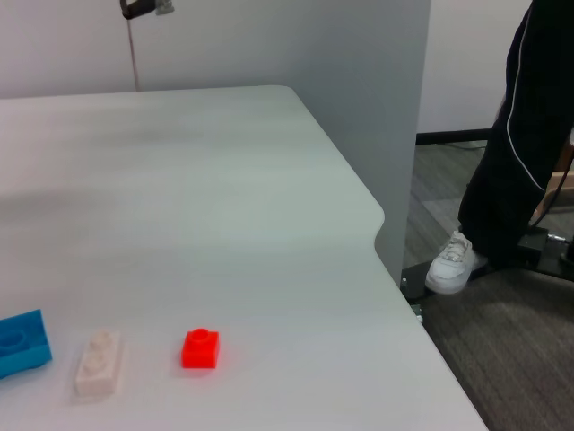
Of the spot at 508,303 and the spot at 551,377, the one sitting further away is the spot at 508,303.
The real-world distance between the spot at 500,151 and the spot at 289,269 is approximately 110.3 centimeters.
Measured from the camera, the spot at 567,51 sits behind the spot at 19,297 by 81.1 centimeters.
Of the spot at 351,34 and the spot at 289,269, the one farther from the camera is the spot at 351,34.
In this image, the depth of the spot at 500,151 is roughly 129.3 centimeters.
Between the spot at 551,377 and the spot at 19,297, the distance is 115.2 centimeters.
